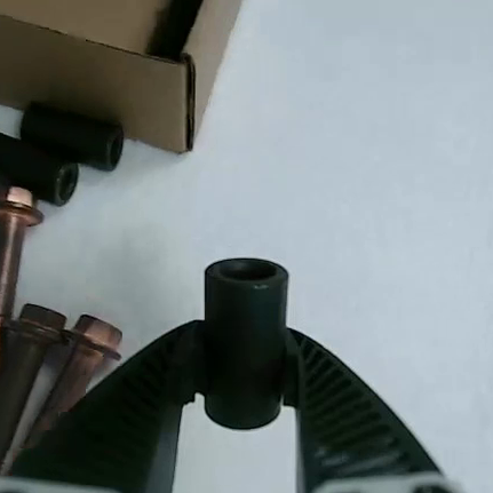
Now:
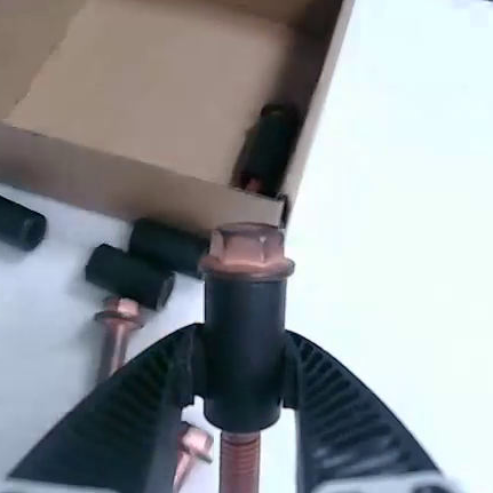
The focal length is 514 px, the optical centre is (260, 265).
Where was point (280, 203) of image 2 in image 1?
[184, 65]
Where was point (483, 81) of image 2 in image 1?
out of view
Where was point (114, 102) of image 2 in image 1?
out of view
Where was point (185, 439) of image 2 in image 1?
[87, 333]
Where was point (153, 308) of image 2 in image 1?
[53, 201]
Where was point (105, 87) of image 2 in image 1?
out of view
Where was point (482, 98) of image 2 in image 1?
out of view
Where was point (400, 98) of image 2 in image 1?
out of view
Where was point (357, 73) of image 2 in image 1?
out of view
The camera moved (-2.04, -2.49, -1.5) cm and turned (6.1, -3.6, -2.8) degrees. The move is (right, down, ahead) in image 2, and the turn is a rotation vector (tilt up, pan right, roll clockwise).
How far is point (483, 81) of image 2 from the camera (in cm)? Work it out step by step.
In image 1: out of view, so can't triangulate
Depth by eye ~ 31.1 cm
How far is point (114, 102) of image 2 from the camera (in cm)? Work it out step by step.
In image 1: out of view, so can't triangulate
Depth by eye ~ 28.4 cm
